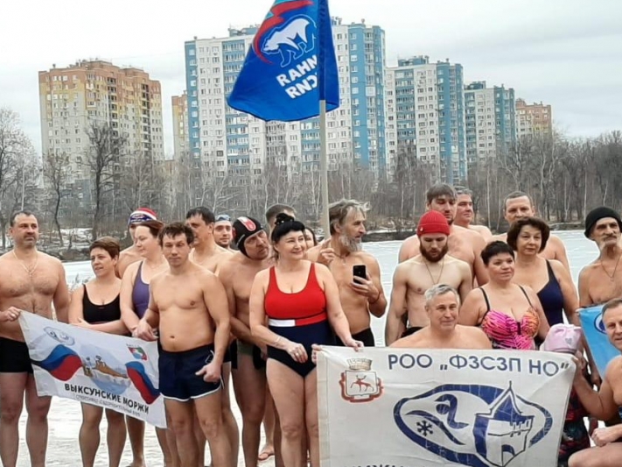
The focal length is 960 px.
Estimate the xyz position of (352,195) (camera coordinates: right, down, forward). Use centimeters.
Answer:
(322, -288, 7345)

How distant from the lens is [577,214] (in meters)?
72.5

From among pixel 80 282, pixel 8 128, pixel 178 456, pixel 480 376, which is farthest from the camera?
pixel 8 128

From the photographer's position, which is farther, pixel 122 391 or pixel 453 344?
pixel 122 391

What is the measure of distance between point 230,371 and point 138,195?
5884cm

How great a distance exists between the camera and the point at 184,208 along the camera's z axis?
68474mm

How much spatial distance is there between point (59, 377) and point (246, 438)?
1.46 metres

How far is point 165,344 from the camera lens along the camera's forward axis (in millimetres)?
6187

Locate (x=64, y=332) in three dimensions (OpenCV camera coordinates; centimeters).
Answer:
(-177, 71, 686)

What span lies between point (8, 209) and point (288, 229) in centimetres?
6192

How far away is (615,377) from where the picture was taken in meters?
5.39

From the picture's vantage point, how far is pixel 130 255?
7.54 m

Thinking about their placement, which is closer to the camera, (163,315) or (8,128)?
(163,315)

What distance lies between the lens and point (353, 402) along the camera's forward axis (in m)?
5.79

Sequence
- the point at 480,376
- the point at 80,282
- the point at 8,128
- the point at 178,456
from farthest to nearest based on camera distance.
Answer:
the point at 8,128
the point at 80,282
the point at 178,456
the point at 480,376

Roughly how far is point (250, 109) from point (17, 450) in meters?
3.10

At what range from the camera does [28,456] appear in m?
7.90

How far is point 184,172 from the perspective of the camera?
71.7 m

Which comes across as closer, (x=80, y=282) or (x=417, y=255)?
(x=417, y=255)

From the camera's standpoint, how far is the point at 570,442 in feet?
18.6

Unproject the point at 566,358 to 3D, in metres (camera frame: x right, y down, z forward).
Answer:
(1.48, 0.73, 5.56)

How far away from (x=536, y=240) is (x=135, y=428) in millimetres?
3288

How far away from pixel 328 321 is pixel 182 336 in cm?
94
